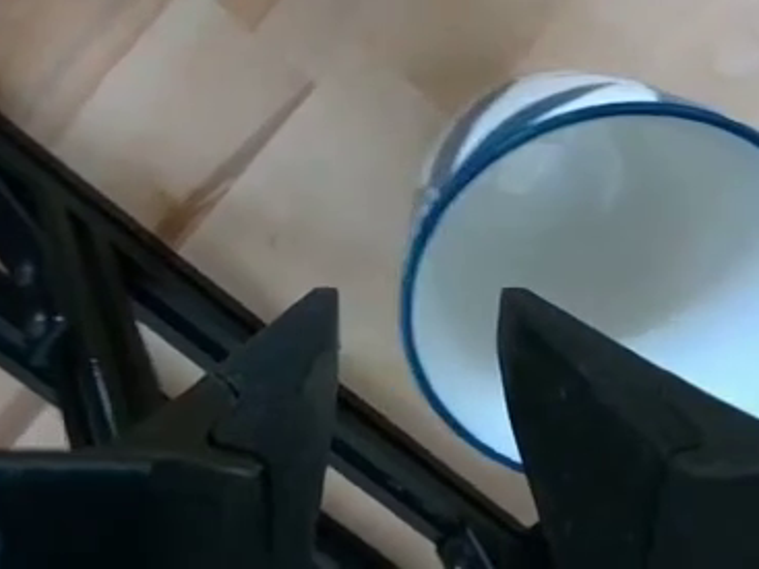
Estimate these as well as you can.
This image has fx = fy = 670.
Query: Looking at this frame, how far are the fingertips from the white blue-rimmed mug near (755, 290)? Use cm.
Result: 7.8
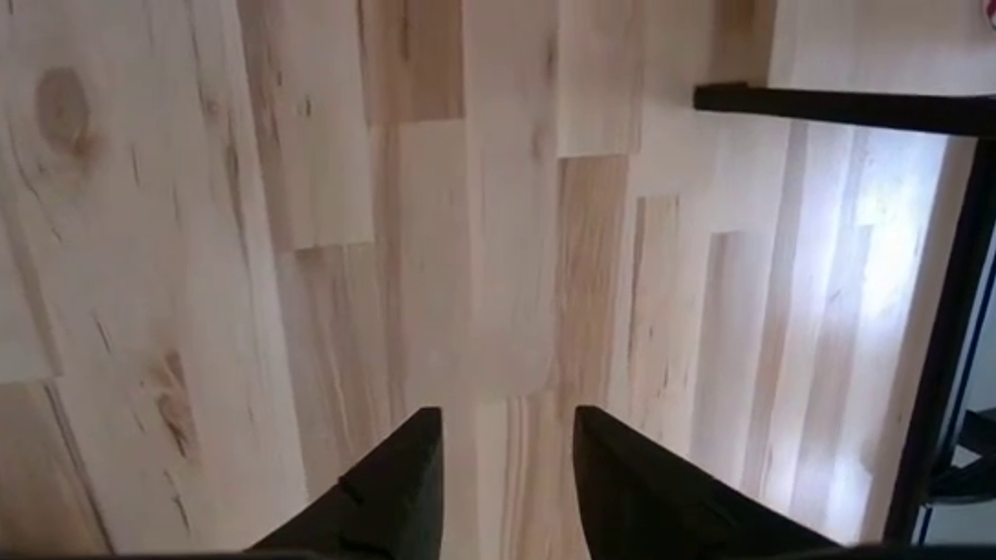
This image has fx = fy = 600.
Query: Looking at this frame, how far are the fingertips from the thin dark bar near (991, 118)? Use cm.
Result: 17.1
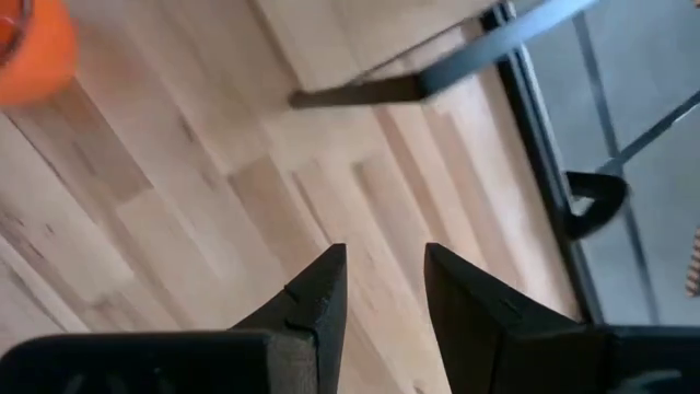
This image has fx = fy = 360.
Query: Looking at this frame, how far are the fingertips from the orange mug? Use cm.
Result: 17.1
